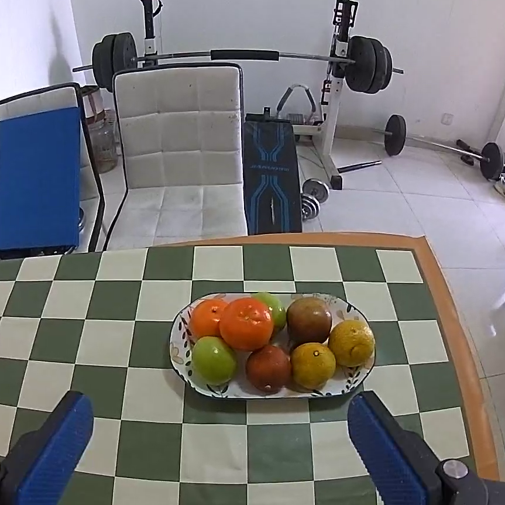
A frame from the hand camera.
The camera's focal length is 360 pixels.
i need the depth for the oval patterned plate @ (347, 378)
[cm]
roughly 43.8 cm

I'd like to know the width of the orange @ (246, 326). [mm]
roughly 62 mm

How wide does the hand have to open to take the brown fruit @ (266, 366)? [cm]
roughly 5.4 cm

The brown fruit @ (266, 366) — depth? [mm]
roughly 407 mm

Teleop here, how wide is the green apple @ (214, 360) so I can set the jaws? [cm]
roughly 6.0 cm

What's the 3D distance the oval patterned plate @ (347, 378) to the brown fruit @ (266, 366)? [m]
roughly 0.120 m

